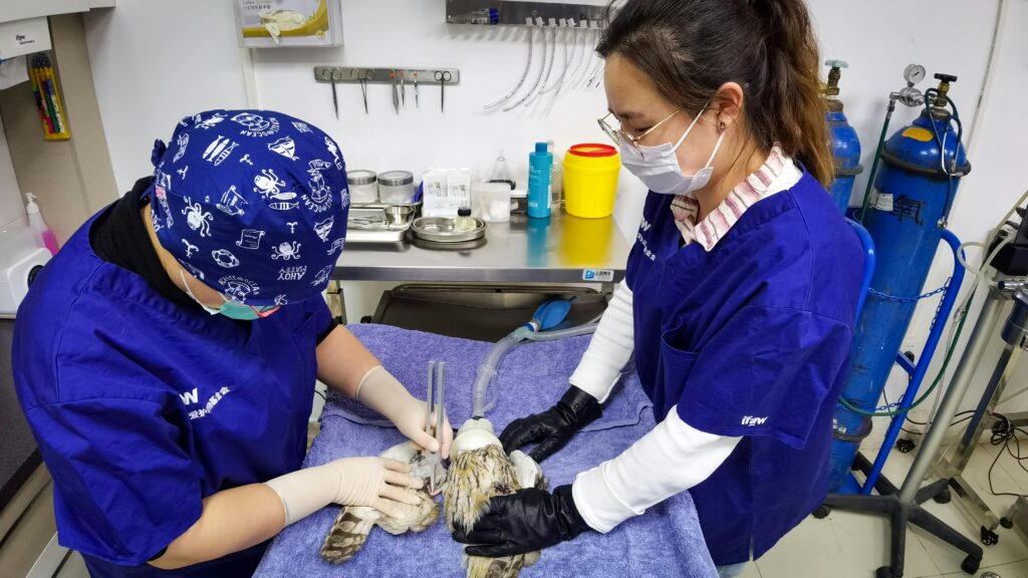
I'm trying to tell which is farther from the camera, the clear plastic tube at (503, 349) or the blue oxygen cylinder at (897, 259).
=> blue oxygen cylinder
Estimate how far from the lens the black rubber glove at (523, 524) is. (in cm) Roughly is fine.
=> 114
What's the depth to the white latex glove at (347, 487) in cm? Roughly is fine.
=> 118
The spot at pixel (380, 6) farther than the spot at pixel (795, 189) by in cm? Roughly is fine.
=> 92
